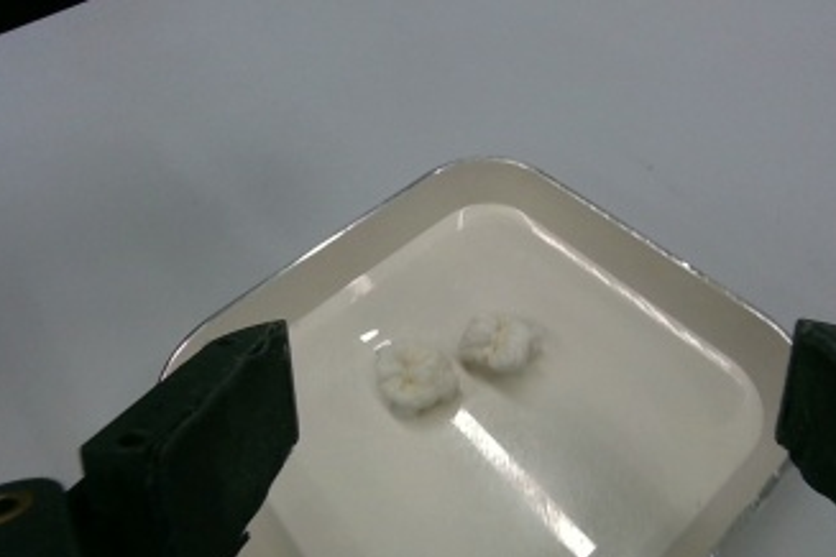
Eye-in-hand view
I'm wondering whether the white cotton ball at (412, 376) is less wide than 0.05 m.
yes
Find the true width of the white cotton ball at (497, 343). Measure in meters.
0.023
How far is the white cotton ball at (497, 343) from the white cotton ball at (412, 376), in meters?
0.027
